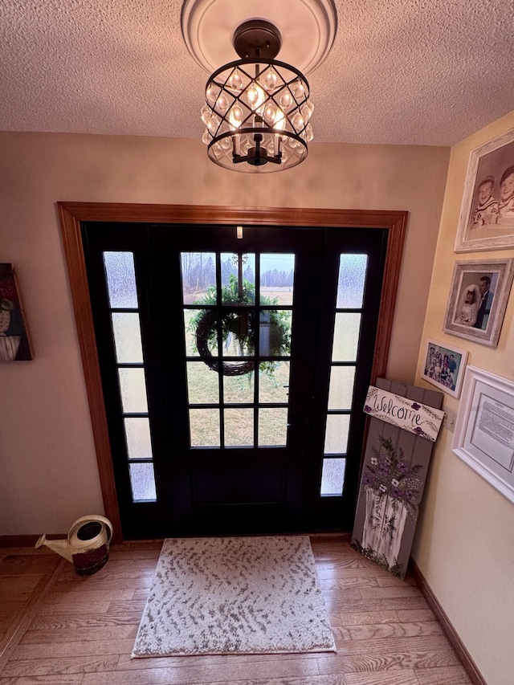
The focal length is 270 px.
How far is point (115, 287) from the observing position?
1530mm

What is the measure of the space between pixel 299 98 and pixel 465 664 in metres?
2.38

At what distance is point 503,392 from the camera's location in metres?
1.15

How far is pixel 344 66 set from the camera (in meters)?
0.90

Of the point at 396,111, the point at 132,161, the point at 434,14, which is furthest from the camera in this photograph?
the point at 132,161

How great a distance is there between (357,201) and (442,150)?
49cm

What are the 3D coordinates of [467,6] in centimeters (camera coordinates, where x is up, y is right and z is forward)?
(85, 53, 69)

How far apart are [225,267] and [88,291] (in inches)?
29.6

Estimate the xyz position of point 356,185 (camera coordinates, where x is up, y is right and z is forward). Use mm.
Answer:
(821, 524, 1438)

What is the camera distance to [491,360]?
1.22 m

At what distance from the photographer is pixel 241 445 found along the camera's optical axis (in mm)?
1809

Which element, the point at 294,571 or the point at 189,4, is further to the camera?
the point at 294,571

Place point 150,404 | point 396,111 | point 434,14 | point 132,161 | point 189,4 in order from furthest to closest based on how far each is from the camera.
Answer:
1. point 150,404
2. point 132,161
3. point 396,111
4. point 434,14
5. point 189,4

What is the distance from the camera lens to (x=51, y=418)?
1.65 metres

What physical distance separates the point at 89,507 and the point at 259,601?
1.22 metres

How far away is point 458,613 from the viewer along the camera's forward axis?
1371 millimetres

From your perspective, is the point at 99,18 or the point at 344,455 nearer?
the point at 99,18

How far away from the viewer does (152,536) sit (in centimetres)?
192

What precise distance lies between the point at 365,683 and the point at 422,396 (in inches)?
53.3

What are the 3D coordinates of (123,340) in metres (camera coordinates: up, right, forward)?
(0.01, -0.79, 1.61)

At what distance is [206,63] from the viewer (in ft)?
2.54

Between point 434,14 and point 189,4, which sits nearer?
point 189,4

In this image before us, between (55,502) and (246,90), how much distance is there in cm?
238
